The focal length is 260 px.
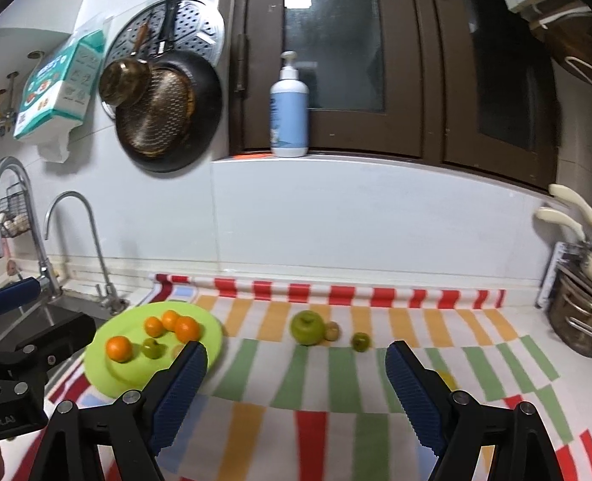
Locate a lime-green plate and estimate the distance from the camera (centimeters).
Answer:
[123, 381], 24.4 centimeters

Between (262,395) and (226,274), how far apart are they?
0.26 meters

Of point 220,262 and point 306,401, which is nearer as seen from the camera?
point 306,401

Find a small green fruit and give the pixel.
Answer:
(361, 342)

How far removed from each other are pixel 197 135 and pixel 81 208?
383mm

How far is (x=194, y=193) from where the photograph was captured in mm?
437

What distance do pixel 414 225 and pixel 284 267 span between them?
241mm

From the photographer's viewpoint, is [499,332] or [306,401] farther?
[499,332]

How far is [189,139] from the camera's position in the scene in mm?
372

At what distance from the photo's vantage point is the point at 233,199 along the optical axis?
0.43 meters

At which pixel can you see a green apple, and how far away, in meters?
[307,327], 0.335 meters

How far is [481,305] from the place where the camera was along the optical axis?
1.363ft

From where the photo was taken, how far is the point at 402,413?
9.03 inches

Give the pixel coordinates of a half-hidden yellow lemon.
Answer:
[445,377]

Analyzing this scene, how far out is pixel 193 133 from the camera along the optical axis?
367 mm

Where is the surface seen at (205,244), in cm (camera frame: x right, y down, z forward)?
(-16.8, 0.5, 46.8)

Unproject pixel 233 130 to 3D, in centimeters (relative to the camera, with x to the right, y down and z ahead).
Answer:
(-11.8, -21.2, 45.9)

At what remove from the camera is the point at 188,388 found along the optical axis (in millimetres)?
83

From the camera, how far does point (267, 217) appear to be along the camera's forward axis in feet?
1.44

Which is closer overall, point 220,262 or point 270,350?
point 270,350

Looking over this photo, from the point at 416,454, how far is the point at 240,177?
453 mm
